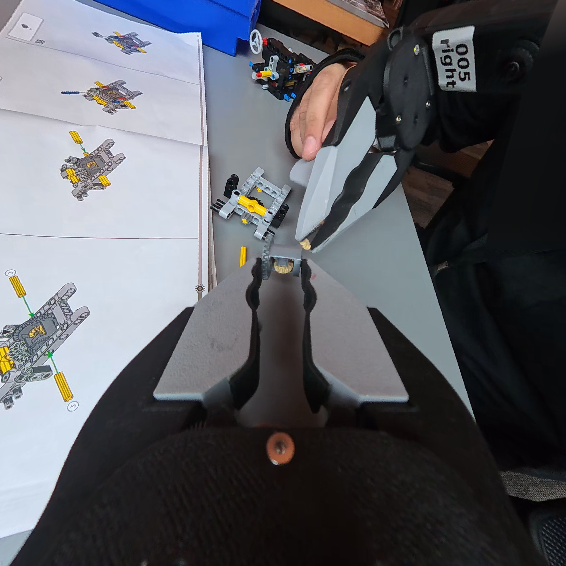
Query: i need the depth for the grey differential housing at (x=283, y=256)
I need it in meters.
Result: about 0.139 meters
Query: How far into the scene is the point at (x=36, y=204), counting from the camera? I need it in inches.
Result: about 6.4 inches
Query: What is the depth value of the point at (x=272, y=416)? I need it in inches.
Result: about 5.8 inches
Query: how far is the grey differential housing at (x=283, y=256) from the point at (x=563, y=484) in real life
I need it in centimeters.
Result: about 102.4 centimeters
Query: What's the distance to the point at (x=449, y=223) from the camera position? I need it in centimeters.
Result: about 33.4 centimeters
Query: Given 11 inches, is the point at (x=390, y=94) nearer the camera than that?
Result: yes
